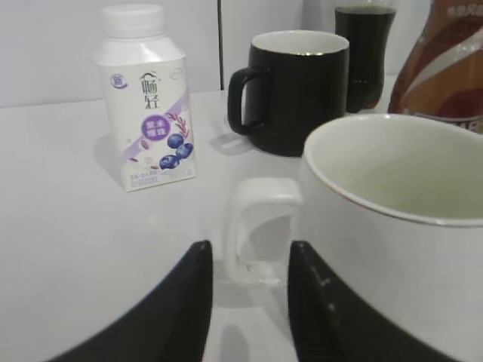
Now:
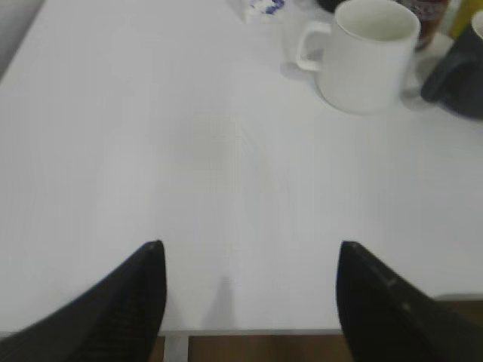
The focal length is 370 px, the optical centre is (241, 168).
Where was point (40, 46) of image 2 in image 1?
out of view
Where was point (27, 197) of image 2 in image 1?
out of view
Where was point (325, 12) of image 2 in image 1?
[265, 153]
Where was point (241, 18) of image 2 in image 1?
[120, 181]
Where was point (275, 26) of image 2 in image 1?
[184, 186]
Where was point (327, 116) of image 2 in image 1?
out of view
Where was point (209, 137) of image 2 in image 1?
out of view
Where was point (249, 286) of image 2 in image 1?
out of view
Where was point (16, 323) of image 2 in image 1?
out of view
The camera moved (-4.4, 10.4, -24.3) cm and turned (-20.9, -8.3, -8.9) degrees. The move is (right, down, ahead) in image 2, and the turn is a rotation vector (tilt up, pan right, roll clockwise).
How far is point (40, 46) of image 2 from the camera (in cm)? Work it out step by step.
In image 1: out of view, so can't triangulate
Depth by eye ≈ 47.4 cm
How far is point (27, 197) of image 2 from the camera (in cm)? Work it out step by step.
In image 1: out of view, so can't triangulate
Depth by eye ≈ 33.6 cm
